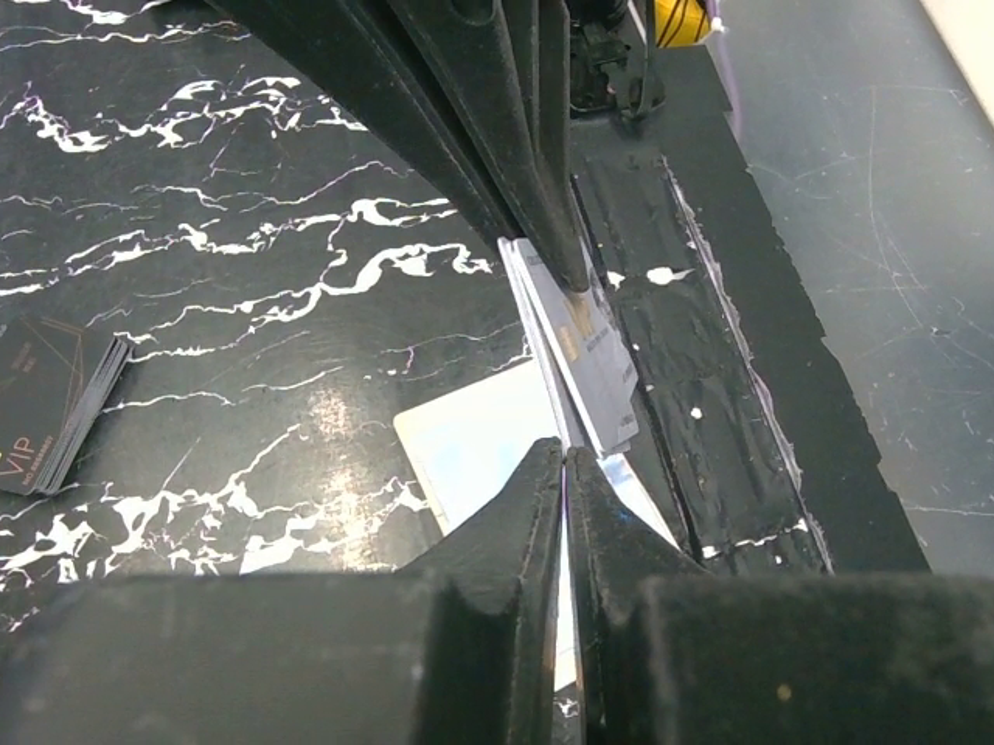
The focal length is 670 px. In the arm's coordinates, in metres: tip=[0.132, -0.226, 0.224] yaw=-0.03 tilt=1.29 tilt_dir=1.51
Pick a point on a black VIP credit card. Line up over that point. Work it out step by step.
Black VIP credit card: at (14, 433)
Where the gripper would land: (524, 577)
Gap right in the image ≈ -0.254 m
Gap up in the image ≈ 0.063 m
Image right, in the arm's axes = (cos(yaw), sin(yaw)) = (cos(-0.03), sin(-0.03)) = (1.000, -0.030)
Image up, in the arm's axes = (-sin(yaw), cos(yaw)) = (0.030, 1.000)
Move = gap right * image right + gap up * image up = -0.254 * (1.000, -0.030) + 0.063 * (0.030, 1.000) = (-0.252, 0.071) m
Target = tip + move = (0.132, -0.226) + (-0.252, 0.071) = (-0.120, -0.155) m
Distance to move = sqrt((-0.252)^2 + 0.071^2) = 0.262 m
Lined up already (within 0.02 m)? 0.262 >= 0.02, so no
